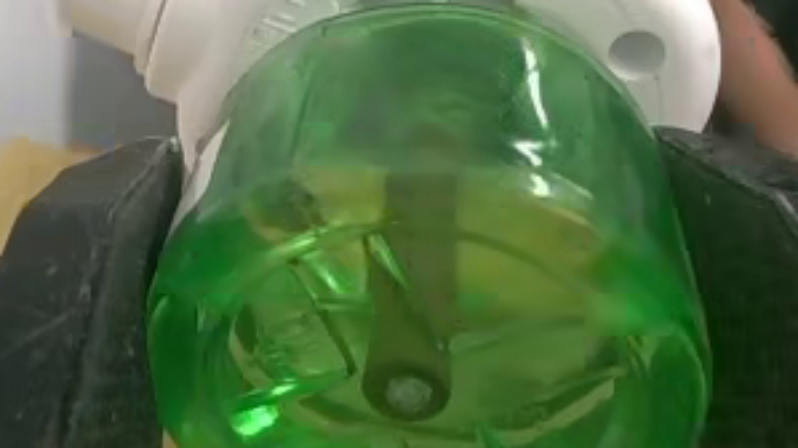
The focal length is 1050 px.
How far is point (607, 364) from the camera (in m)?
0.079
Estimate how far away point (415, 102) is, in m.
0.081
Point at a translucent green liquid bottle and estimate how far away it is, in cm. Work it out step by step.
Pixel: (431, 348)
Edge pixels: (156, 285), (692, 285)
Size in pixels = 692 - 156 = 536 px
Physical size ≈ 4.0 cm
Distance from the camera = focal length × physical size / size in pixels = 1050 × 4.0 / 536 = 7.8 cm
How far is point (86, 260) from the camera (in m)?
0.073
